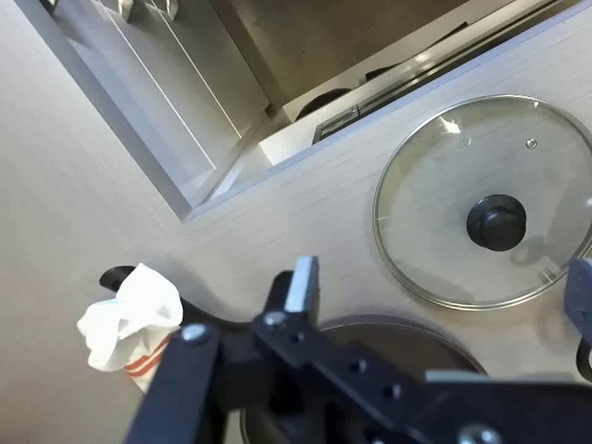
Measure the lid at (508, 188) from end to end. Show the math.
Real size ≈ 25.3 cm
Edge pixels: (391, 271), (589, 132)
Size in the image = sqrt((589 - 391)^2 + (271 - 132)^2) = 242 px
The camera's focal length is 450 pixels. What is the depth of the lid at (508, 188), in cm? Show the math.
Depth = focal length * real size / size in the image = 450 * 25.3 / 242 = 47.0 cm
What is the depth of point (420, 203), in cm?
49.3
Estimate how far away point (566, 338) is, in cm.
57.0
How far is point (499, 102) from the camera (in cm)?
44.7
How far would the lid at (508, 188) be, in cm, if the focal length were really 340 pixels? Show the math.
Depth = focal length * real size / size in the image = 340 * 25.3 / 242 = 35.5 cm
